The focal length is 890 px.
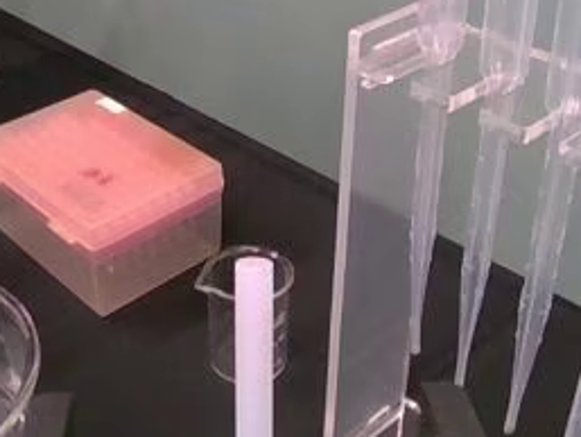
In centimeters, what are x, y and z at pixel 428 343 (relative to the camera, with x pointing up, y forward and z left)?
(-5.6, 42.9, -6.2)

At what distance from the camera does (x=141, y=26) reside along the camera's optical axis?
1.10 meters

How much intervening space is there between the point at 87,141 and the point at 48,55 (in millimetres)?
239

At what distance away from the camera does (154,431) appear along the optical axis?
15.11 inches

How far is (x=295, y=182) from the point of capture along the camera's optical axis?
0.54 metres

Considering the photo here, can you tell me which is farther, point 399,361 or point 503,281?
point 503,281

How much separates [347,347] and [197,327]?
0.12m

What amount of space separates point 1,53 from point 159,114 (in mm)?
170

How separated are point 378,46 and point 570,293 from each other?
51.8cm

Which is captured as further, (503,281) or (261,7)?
(261,7)

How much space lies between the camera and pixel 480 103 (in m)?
0.26

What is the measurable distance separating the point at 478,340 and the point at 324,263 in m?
0.09

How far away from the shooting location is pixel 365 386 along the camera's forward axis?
0.36m

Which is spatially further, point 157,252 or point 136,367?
point 157,252

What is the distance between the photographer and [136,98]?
617 mm

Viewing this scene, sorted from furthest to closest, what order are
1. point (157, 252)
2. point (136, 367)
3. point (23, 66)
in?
point (23, 66)
point (157, 252)
point (136, 367)

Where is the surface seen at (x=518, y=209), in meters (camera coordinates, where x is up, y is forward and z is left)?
(0.008, 0.682, -0.167)

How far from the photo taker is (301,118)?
0.96 meters

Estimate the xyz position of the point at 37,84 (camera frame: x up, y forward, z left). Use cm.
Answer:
(9.8, 63.5, 18.6)

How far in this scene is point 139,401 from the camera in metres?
0.40

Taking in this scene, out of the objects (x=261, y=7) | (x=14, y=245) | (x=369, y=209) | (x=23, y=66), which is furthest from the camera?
(x=261, y=7)

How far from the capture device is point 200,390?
0.40 meters

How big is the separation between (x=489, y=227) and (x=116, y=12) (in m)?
0.94
